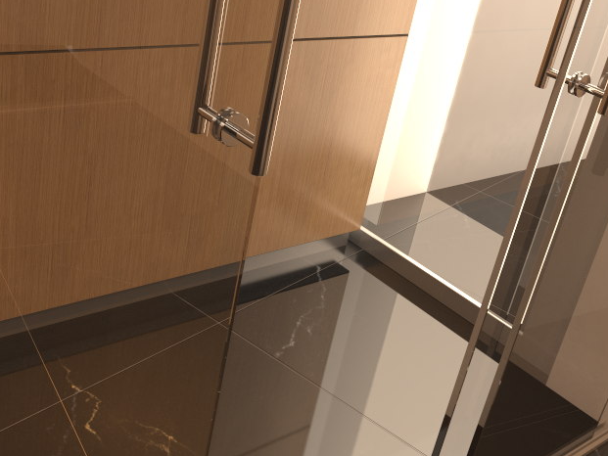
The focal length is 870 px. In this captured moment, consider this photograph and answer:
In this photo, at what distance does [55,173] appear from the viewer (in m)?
1.00

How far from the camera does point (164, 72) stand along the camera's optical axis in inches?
40.7

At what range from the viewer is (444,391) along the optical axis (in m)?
2.88

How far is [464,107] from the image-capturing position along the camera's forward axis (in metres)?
3.15

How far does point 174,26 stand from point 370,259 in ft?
8.66

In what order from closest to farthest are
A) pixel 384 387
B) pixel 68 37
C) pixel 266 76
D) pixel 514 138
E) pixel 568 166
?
pixel 68 37 < pixel 266 76 < pixel 568 166 < pixel 384 387 < pixel 514 138

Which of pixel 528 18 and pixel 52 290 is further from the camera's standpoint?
pixel 528 18

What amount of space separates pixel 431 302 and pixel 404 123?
27.7 inches

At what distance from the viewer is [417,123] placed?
3.33 m

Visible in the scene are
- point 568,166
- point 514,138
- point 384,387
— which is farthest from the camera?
point 514,138

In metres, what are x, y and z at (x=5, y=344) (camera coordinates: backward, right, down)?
(-1.07, -0.37, 0.14)

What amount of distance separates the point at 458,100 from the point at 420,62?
0.23m

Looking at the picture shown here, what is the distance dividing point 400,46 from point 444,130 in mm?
352

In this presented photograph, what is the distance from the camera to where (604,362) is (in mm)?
2485

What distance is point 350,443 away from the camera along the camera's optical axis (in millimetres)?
2557

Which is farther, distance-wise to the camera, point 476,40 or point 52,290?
point 476,40

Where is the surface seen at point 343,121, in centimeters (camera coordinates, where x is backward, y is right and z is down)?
(-320, 14, -39)

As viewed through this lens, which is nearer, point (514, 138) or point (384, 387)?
point (384, 387)

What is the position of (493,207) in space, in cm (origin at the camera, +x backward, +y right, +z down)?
(-314, 68, -7)

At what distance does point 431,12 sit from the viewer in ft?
10.5

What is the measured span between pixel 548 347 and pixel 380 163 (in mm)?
1490

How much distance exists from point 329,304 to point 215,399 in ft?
5.99

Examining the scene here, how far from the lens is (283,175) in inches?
123
